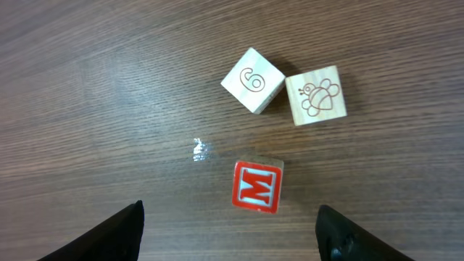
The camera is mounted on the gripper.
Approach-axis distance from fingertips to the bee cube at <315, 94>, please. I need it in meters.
0.063 meters or so.
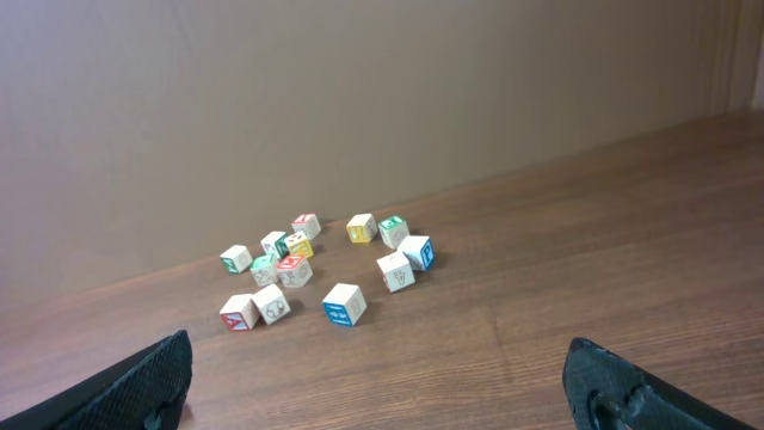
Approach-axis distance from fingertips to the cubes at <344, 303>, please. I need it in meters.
0.241 meters or so.
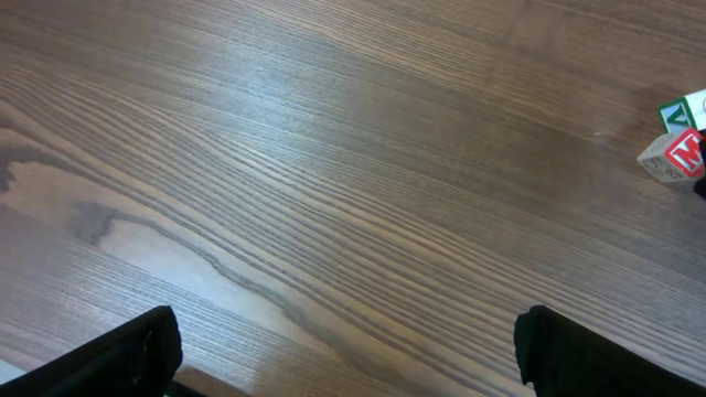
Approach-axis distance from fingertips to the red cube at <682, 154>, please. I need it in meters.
0.192 meters or so.
